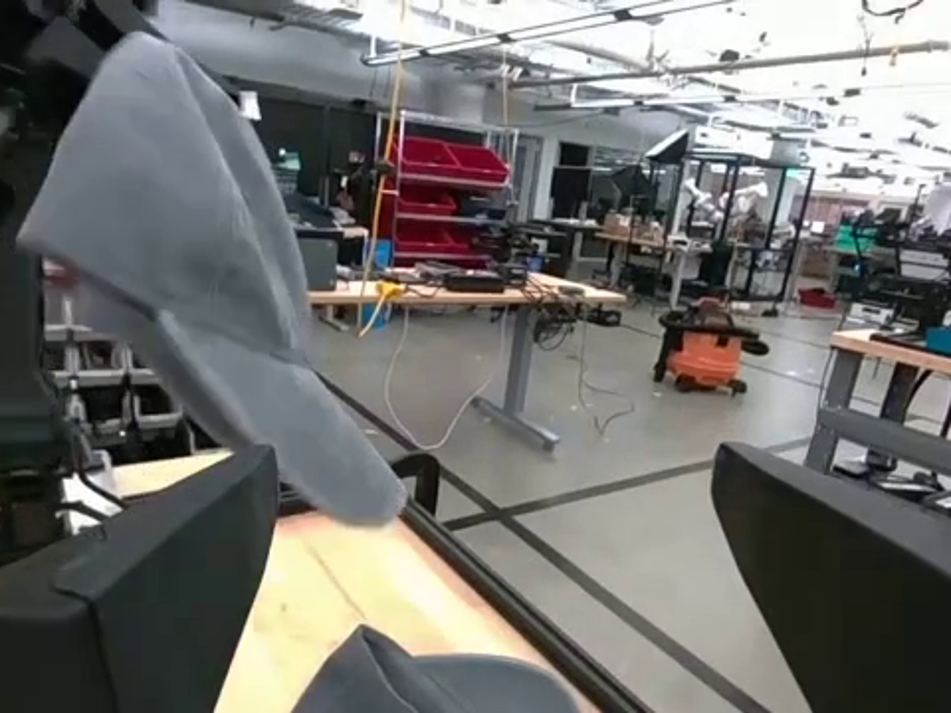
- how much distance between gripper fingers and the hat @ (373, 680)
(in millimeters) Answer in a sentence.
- The straight-line distance between the gripper tips and the hat @ (373, 680) is 383 mm.
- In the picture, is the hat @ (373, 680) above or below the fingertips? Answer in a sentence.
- The hat @ (373, 680) appears below the fingertips in the picture.
